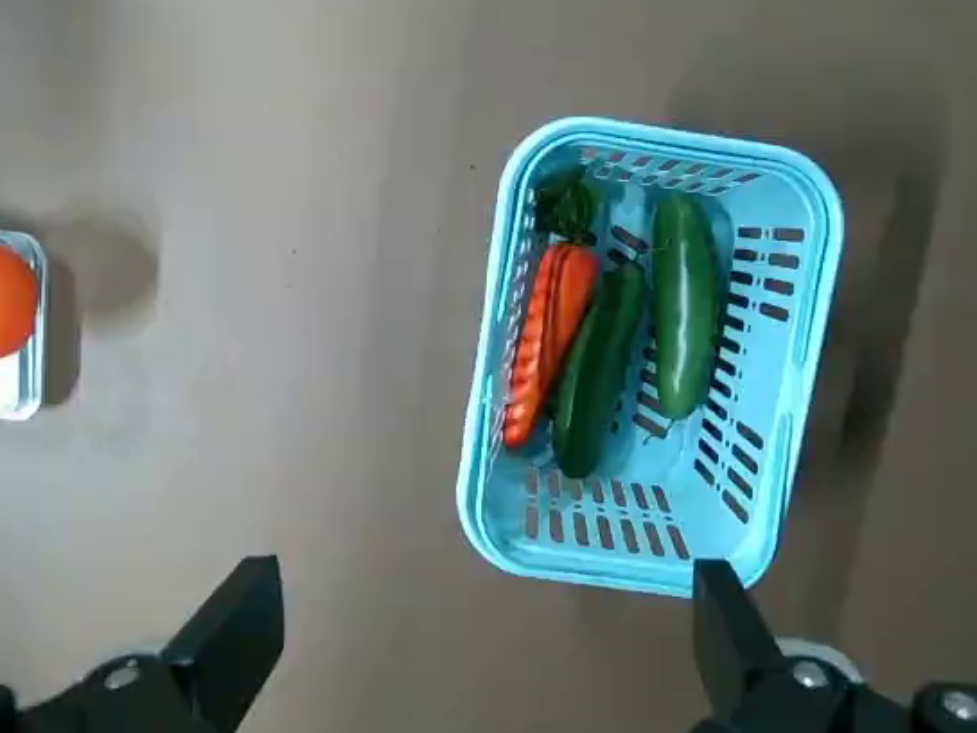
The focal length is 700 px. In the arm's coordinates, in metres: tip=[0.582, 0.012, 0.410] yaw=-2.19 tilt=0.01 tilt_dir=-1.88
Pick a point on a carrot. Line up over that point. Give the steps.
Carrot: pixel (543, 336)
Spot straight below the gripper: (517, 339)
Error right in the image ≈ 0.019 m
Error up in the image ≈ 0.001 m
Image right, in the arm's axes = (cos(yaw), sin(yaw)) = (cos(-2.19), sin(-2.19)) = (-0.580, -0.814)
Image up, in the arm's axes = (-sin(yaw), cos(yaw)) = (0.814, -0.580)
Move = error right × image right + error up × image up = 0.019 × (-0.580, -0.814) + 0.001 × (0.814, -0.580) = (-0.010, -0.016) m
Goal = tip + move = (0.582, 0.012) + (-0.010, -0.016) = (0.572, -0.004) m
Distance to move = √((-0.010)² + (-0.016)²) = 0.019 m
Lined up before the move (within 0.02 m)? 0.019 < 0.02, so yes
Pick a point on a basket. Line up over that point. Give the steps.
Basket: pixel (651, 351)
Spot straight below the gripper: (517, 339)
Error right in the image ≈ 0.105 m
Error up in the image ≈ -0.017 m
Image right, in the arm's axes = (cos(yaw), sin(yaw)) = (cos(-2.19), sin(-2.19)) = (-0.580, -0.814)
Image up, in the arm's axes = (-sin(yaw), cos(yaw)) = (0.814, -0.580)
Move = error right × image right + error up × image up = 0.105 × (-0.580, -0.814) + (-0.017) × (0.814, -0.580) = (-0.075, -0.076) m
Goal = tip + move = (0.582, 0.012) + (-0.075, -0.076) = (0.507, -0.064) m
Distance to move = √((-0.075)² + (-0.076)²) = 0.107 m
Lined up before the move (within 0.02 m)? 0.107 ≥ 0.02, so no
